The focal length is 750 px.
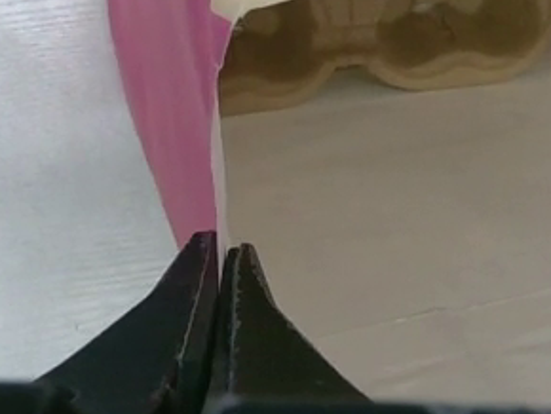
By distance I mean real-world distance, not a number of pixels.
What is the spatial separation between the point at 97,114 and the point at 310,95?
0.364 feet

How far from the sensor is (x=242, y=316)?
101 mm

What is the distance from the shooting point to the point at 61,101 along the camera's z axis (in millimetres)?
370

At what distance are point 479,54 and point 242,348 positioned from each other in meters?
0.28

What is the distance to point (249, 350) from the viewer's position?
8.9 cm

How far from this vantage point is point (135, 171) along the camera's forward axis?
38.5 cm

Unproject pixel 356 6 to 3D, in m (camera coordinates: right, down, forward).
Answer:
(0.037, -0.092, 0.339)

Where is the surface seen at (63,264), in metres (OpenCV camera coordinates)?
(-0.109, 0.030, 0.382)

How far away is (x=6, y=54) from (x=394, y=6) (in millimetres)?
188

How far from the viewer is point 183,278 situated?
0.12 metres

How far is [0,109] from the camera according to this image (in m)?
0.36

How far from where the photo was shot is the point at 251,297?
0.359 feet

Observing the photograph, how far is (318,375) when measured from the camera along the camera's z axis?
8.3 cm

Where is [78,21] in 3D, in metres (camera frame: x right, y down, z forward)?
(-0.098, -0.092, 0.366)

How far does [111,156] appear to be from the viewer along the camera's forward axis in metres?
0.38

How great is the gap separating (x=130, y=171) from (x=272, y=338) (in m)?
0.30
